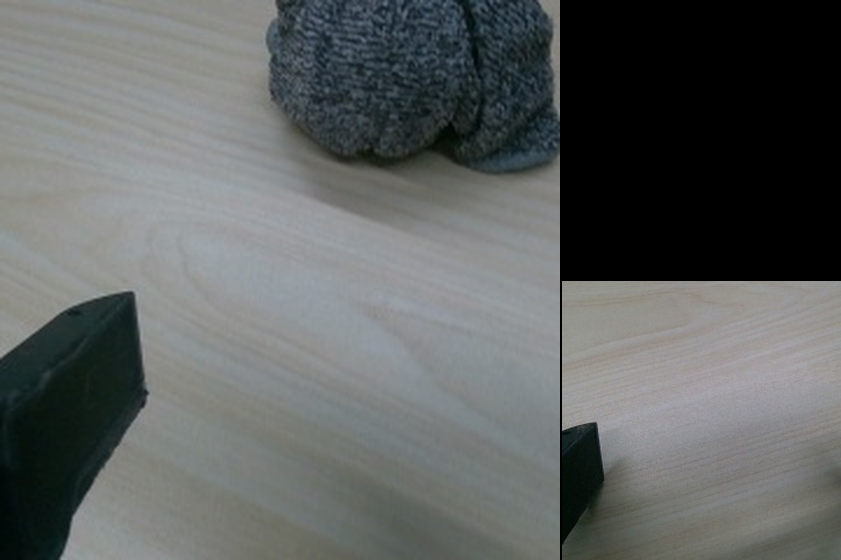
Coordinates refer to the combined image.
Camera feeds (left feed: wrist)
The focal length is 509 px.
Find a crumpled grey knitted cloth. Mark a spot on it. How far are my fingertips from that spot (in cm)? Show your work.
Where the fingertips would meet: pixel (365, 309), depth ≈ 11.2 cm
Crumpled grey knitted cloth: pixel (416, 78), depth ≈ 15.8 cm
Forward = object depth - fingertip depth = 15.8 - 11.2 = 4.6 cm
Right of the fingertips ≈ 2.0 cm
Down from the fingertips ≈ -7.0 cm
Distance = √(forward² + right² + down²) = √(4.6² + 2.0² + (-7.0)²) = 8.6 cm
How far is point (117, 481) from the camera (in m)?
0.146
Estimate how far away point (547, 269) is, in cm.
17.8
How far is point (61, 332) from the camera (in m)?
0.073
